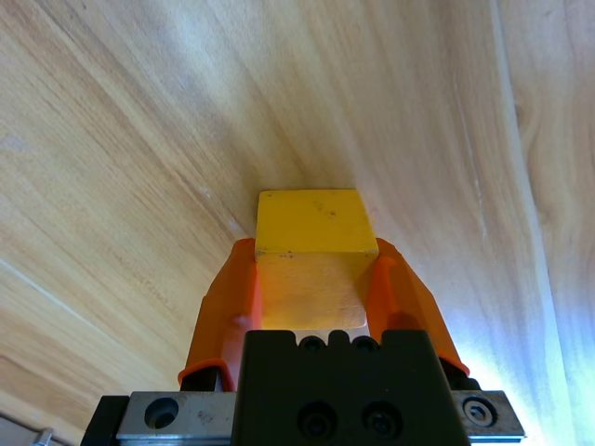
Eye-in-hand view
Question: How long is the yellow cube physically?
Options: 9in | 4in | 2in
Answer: 2in

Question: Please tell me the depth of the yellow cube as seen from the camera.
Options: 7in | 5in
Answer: 5in

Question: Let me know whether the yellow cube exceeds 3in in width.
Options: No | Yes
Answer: No

